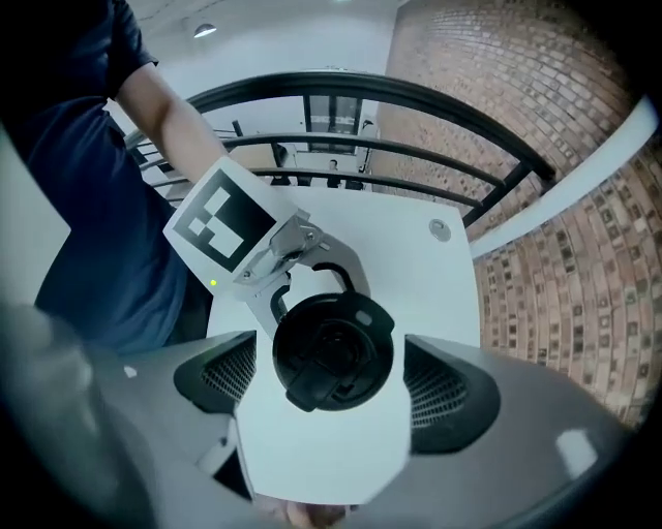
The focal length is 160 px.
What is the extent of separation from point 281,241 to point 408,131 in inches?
107.37

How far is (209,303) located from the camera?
0.282 m

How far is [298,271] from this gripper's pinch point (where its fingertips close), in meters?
0.207

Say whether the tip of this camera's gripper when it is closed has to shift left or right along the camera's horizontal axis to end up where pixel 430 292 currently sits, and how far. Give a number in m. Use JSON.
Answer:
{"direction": "right", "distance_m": 0.221}

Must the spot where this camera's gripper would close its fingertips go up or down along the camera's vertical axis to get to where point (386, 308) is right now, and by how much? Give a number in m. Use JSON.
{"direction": "down", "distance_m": 0.044}

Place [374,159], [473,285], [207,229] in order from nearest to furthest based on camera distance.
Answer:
[207,229]
[473,285]
[374,159]

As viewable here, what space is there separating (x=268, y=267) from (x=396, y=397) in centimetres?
32.5

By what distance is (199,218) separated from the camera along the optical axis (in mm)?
101

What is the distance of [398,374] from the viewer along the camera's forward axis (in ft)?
0.779

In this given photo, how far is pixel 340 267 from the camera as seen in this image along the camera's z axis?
0.156m

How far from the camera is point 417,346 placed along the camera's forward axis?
51mm

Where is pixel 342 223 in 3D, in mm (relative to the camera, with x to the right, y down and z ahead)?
(30, -78, 345)

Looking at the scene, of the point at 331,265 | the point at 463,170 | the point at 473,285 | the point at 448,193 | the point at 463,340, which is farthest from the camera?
the point at 448,193

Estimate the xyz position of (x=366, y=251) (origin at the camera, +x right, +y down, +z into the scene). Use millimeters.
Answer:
(78, -14, 322)

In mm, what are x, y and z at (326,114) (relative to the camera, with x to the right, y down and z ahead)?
(-82, -3625, 3071)

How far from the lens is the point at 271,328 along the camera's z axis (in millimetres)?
156

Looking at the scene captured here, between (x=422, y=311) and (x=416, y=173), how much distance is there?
6.434ft

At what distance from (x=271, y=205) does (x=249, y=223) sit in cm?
2.2

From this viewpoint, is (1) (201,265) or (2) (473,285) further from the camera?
(2) (473,285)

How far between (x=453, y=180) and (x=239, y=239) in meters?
1.559

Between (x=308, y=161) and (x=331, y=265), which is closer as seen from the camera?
(x=331, y=265)

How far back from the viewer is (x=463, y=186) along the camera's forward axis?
90.2 cm

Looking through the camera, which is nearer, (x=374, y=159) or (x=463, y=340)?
(x=463, y=340)

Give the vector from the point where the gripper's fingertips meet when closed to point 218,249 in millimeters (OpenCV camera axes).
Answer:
(-83, -60, 4)

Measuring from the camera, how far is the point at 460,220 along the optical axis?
357 mm

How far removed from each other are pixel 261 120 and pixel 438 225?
4690 mm

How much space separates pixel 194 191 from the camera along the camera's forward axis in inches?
3.69
